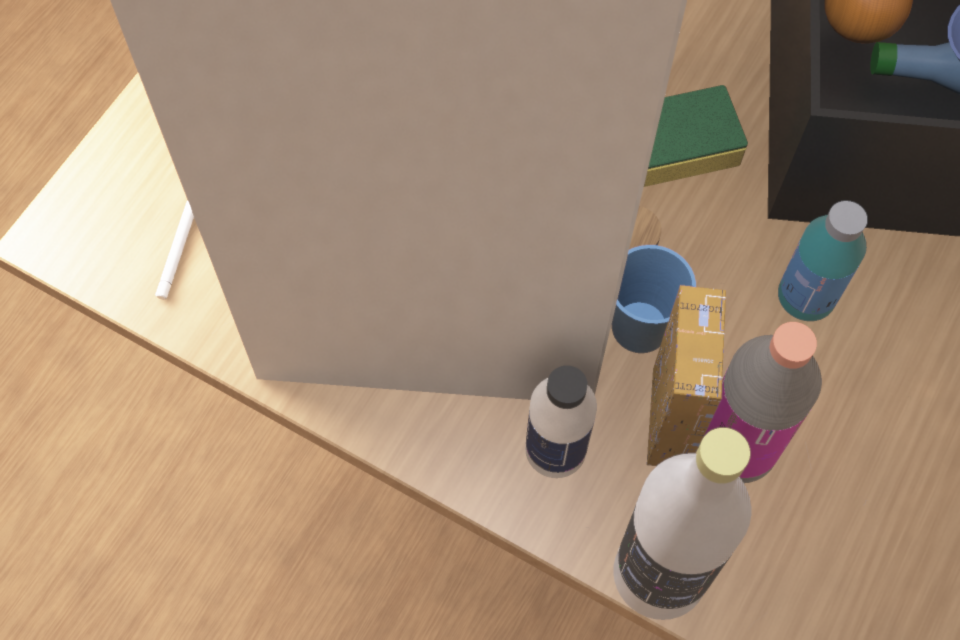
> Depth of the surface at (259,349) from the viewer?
From the viewpoint of this photo, the surface at (259,349) is 1086 millimeters away.
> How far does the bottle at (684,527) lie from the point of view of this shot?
The distance between the lens and the bottle at (684,527) is 876 millimeters.
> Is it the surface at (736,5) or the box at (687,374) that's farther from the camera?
Between the surface at (736,5) and the box at (687,374), the one lying at greater depth is the surface at (736,5).
